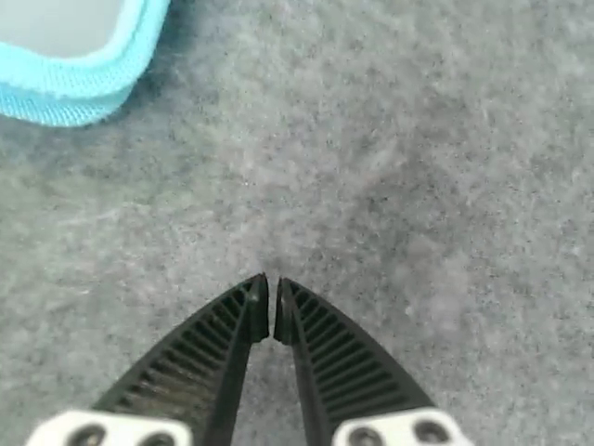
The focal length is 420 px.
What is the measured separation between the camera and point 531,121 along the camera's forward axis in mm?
178

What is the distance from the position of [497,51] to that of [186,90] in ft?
0.425

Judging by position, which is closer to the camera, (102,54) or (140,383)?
(140,383)

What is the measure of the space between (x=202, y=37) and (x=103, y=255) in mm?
82

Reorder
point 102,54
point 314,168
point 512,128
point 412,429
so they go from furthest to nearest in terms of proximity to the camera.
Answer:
point 512,128 > point 314,168 > point 102,54 > point 412,429

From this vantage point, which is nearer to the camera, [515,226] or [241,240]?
[241,240]

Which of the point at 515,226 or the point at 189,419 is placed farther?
the point at 515,226

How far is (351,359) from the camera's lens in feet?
0.306

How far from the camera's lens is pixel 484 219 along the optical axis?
6.57 inches

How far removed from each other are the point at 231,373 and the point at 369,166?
9.2 cm

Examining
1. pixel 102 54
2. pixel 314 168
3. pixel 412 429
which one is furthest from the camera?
pixel 314 168

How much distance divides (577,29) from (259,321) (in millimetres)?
196

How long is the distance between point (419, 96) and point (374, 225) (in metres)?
0.056

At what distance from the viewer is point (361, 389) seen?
0.278 feet

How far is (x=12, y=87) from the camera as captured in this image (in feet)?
0.382

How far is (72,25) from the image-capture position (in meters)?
0.138

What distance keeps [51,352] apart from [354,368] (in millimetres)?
94

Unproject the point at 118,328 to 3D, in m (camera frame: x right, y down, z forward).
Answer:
(-0.059, 0.033, 0.131)

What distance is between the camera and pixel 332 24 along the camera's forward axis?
16.0 centimetres

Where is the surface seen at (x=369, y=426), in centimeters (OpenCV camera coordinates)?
(1.1, 3.5, 7.2)

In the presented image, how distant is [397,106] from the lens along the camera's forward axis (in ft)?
0.532

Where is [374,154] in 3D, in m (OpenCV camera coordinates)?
(0.026, -0.026, 0.157)

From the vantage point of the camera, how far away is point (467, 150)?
0.552 ft
